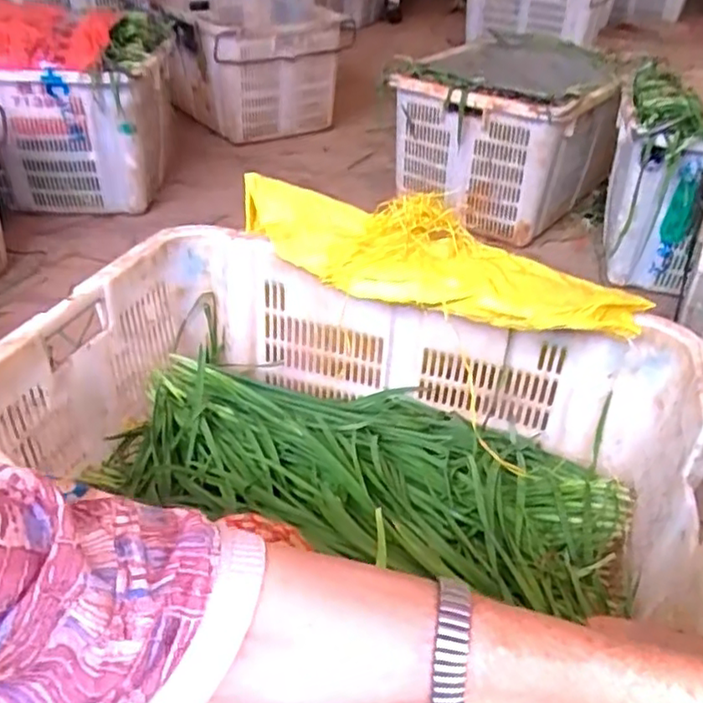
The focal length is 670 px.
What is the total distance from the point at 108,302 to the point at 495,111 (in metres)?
0.99

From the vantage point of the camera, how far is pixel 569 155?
155.4 cm

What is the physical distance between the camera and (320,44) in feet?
6.34

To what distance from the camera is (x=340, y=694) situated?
0.26 metres

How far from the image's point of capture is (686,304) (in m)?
1.04

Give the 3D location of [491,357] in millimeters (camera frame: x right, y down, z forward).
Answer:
(173, 8, 825)

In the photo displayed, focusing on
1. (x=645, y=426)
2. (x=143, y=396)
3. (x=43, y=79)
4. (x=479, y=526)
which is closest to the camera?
(x=479, y=526)

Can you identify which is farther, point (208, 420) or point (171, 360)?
point (171, 360)

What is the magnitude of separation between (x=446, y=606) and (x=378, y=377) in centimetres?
64.2

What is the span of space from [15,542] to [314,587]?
0.355 ft

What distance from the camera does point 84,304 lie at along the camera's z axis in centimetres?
76.7

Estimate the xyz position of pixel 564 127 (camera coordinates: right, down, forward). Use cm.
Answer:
(46.1, -48.5, 144.5)

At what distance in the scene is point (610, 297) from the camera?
2.361 ft

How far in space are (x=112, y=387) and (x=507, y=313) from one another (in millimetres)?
495

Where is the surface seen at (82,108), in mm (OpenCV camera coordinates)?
(-678, -613, 1682)

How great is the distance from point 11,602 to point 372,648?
128mm

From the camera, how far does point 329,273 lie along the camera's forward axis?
77.6 cm

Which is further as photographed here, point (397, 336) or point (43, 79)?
point (43, 79)

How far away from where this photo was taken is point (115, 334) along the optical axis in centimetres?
82.1

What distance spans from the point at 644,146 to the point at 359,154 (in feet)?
2.90

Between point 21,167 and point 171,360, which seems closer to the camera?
point 171,360

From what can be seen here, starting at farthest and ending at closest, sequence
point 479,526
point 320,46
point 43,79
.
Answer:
point 320,46 > point 43,79 > point 479,526

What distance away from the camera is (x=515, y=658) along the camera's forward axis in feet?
0.83
